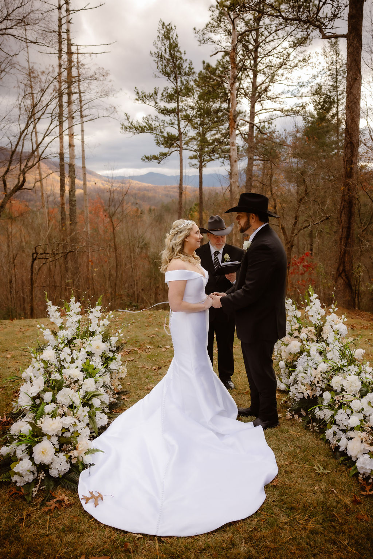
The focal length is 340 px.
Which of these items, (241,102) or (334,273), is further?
(241,102)

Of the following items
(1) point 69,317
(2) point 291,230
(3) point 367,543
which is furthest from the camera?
(2) point 291,230

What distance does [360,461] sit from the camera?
315 centimetres

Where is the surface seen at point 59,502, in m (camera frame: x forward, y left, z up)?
(3.03, 1.12, -1.98)

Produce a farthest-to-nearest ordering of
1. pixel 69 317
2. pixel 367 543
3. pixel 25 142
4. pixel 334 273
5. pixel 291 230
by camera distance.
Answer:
pixel 291 230 → pixel 334 273 → pixel 25 142 → pixel 69 317 → pixel 367 543

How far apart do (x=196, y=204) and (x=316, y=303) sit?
2586cm

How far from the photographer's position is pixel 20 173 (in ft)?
27.7

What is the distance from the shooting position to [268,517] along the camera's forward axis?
2.84 metres

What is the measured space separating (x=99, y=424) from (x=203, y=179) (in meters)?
22.4

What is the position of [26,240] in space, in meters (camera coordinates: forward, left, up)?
(15.92, 7.45, 1.80)

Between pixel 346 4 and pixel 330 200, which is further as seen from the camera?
pixel 330 200

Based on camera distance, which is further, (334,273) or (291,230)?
(291,230)

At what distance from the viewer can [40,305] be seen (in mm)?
15203

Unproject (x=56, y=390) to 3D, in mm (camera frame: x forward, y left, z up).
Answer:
(3619, 1380, -1178)

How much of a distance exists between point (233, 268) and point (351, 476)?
3017 mm

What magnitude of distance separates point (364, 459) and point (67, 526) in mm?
2645

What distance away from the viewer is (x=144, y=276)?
723 inches

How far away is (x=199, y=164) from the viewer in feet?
76.0

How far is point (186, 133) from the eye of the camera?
20750 millimetres

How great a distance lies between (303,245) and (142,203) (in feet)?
87.1

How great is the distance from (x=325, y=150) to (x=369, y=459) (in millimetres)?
19614

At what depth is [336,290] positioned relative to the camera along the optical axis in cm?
1148

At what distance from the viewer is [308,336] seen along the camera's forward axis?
479cm
